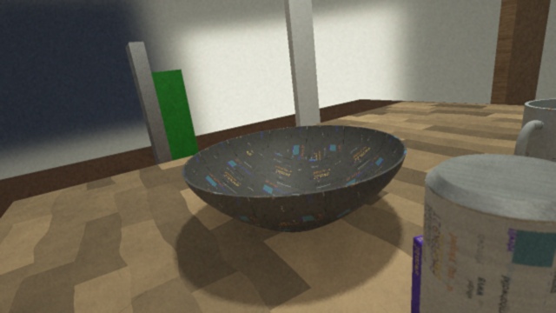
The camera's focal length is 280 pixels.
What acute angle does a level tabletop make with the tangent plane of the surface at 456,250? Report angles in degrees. 90
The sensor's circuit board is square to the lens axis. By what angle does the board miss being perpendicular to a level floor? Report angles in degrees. 18
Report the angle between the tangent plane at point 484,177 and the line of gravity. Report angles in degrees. 90
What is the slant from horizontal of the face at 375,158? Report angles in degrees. 51
